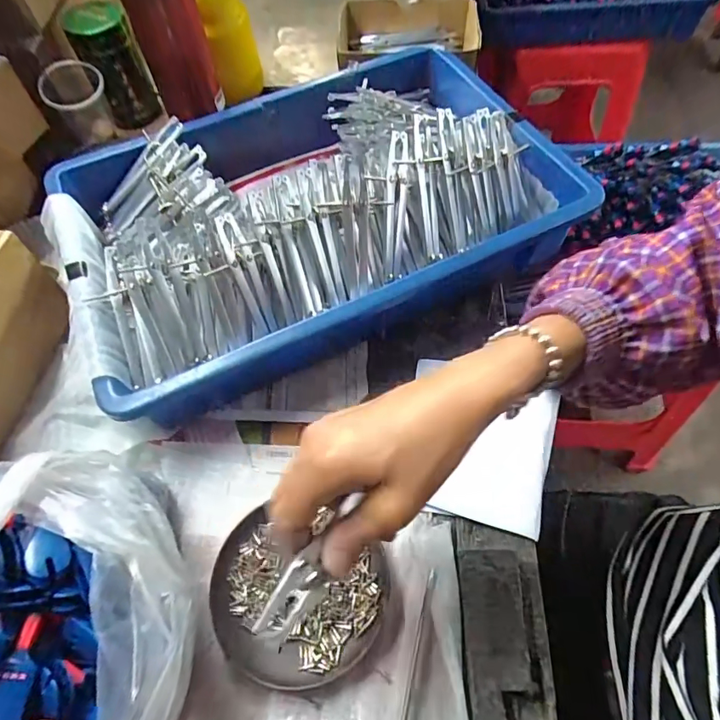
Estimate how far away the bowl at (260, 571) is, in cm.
33.1
